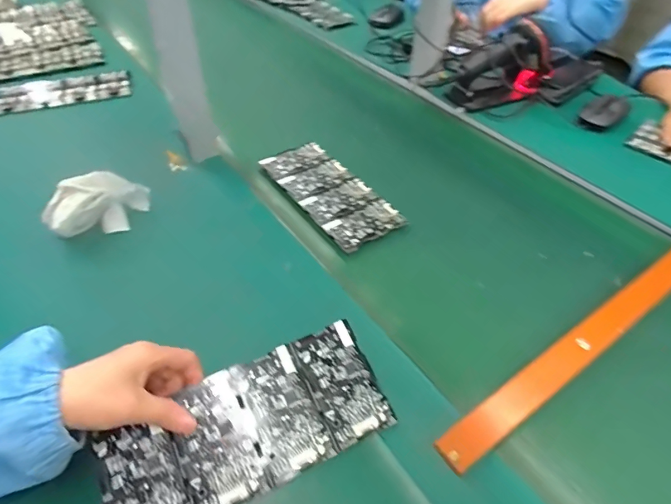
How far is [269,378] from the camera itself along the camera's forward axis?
376 millimetres

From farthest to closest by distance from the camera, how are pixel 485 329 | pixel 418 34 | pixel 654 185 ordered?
pixel 418 34 → pixel 654 185 → pixel 485 329

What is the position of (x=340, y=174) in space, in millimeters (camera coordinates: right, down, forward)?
(8, -113, 636)

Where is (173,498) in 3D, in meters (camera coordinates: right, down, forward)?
(-0.121, 0.184, 0.326)

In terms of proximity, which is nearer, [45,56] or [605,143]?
[605,143]

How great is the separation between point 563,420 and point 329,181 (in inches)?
15.71

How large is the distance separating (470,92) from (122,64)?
2.243ft

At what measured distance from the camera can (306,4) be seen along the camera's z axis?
1.15m

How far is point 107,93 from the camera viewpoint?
0.79 m

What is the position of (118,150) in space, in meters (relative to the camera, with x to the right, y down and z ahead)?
(-0.453, -0.212, 0.917)

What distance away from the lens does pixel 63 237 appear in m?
0.52

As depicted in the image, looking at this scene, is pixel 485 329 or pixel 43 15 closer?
pixel 485 329

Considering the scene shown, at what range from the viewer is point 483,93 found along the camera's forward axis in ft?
2.52

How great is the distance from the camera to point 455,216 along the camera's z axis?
686mm

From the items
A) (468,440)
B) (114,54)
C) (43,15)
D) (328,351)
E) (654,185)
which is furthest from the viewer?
(43,15)

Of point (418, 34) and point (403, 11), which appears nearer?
point (418, 34)

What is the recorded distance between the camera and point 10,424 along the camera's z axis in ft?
0.92

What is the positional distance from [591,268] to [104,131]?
87.9 cm

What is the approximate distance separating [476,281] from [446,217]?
0.618ft

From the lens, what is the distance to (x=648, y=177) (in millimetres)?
684

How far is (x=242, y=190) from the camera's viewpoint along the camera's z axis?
1.905 ft

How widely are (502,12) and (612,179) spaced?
17.77 inches

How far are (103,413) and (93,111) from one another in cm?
69.1
